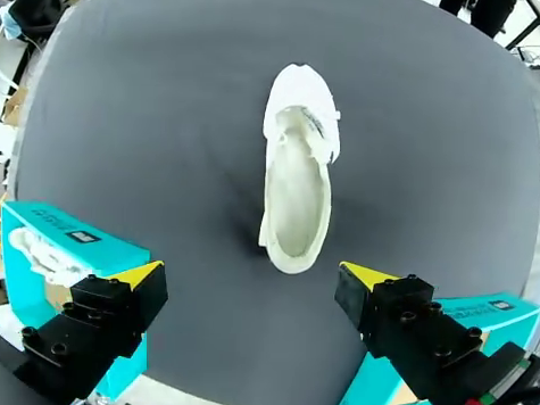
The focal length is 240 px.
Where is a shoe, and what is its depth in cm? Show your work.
Position in the image: (298, 175)
Endpoints: (265, 168), (329, 170)
Span in the image = √((329 − 265)² + (170 − 168)²) = 64 px
Physical span ≈ 7.0 cm
Distance = focal length × physical span / span in the image = 240 × 7.0 / 64 = 26.2 cm
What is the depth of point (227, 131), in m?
0.378
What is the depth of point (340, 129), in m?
0.354
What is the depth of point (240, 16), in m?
0.401
